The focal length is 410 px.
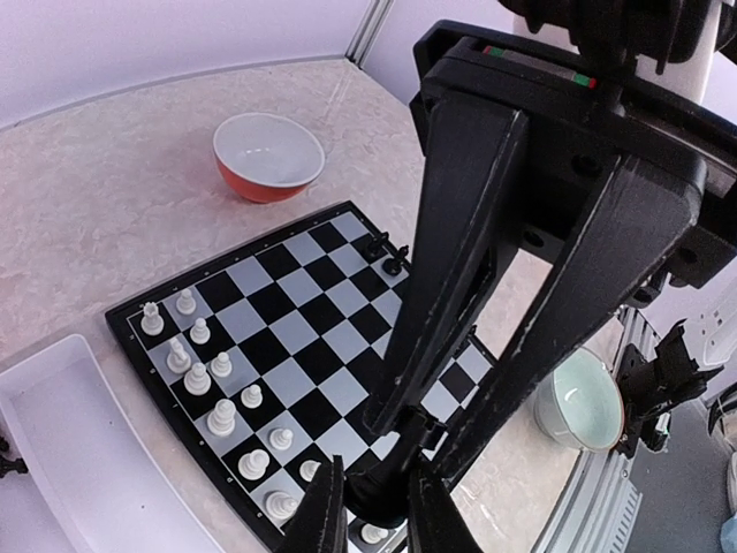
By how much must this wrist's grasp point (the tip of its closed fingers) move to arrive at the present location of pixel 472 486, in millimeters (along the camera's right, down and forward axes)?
(92, 138, 232)

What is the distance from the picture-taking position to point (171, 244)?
0.344 meters

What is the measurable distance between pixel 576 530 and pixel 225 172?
1.681ft

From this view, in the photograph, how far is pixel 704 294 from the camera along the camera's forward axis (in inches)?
21.63

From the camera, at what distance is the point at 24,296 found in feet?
0.830

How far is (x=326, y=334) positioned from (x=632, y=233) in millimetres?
294

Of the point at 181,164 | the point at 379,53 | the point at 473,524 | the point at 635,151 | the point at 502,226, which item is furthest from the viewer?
the point at 379,53

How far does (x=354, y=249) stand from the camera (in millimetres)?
408

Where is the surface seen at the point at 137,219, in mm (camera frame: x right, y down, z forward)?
(-221, -55, 342)

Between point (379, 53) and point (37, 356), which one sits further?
point (379, 53)

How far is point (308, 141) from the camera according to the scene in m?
0.427

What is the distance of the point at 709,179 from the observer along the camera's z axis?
66 mm

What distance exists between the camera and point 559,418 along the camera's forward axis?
1.113 feet

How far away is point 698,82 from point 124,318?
344mm

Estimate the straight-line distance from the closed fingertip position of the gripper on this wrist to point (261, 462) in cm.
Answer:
16.7

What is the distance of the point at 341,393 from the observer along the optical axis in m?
0.315

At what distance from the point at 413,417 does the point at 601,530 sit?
43.4 cm

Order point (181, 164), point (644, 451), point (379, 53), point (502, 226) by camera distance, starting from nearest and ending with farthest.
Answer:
point (502, 226)
point (181, 164)
point (644, 451)
point (379, 53)

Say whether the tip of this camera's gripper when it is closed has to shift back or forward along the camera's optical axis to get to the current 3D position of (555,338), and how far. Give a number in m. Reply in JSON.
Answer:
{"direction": "back", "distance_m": 0.025}

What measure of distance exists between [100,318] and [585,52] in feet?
1.132

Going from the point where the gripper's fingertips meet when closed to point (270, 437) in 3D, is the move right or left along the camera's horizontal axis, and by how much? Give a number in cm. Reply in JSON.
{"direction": "left", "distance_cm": 7.2}

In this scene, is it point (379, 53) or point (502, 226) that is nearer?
point (502, 226)

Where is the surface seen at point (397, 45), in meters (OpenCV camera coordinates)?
(0.056, -0.457, 0.715)

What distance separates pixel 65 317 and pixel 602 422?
0.529 meters

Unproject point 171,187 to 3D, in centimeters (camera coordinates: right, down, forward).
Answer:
(-20.5, -9.3, 38.0)

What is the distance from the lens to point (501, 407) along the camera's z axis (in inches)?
2.89

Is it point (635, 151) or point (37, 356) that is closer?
point (635, 151)
